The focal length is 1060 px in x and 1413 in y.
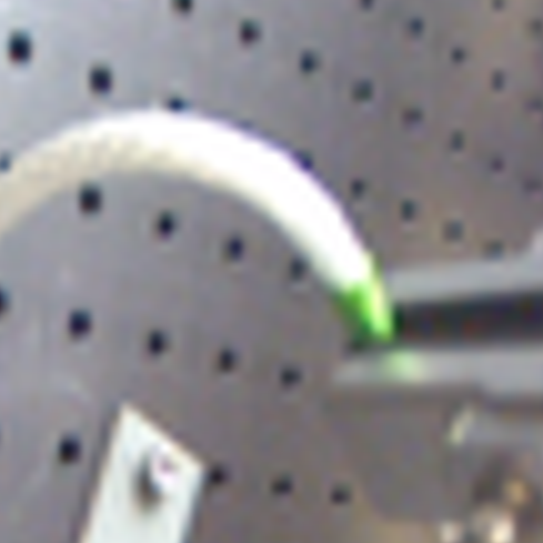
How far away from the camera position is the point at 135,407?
0.907 ft

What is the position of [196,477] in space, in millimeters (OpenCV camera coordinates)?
(-20, 42, 284)

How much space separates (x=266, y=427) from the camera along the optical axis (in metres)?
0.31

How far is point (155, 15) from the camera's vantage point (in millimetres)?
288

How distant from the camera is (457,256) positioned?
0.37 metres

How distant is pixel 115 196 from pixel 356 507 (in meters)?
0.11

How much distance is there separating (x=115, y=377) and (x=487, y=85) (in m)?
0.18

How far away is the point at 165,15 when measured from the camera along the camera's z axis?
290mm

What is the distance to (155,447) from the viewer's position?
27.2cm

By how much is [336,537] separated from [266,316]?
0.06 m

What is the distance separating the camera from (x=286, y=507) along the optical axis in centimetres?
31.1

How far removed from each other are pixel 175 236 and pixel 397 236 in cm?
9.2

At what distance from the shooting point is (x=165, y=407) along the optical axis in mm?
283

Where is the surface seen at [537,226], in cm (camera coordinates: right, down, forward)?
(10.5, -1.4, 40.9)

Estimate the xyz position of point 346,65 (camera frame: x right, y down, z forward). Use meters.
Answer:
(0.024, -0.050, 0.339)

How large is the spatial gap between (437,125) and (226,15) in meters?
0.10

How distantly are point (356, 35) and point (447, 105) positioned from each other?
4.8 cm

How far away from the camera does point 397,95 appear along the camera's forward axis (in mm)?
355
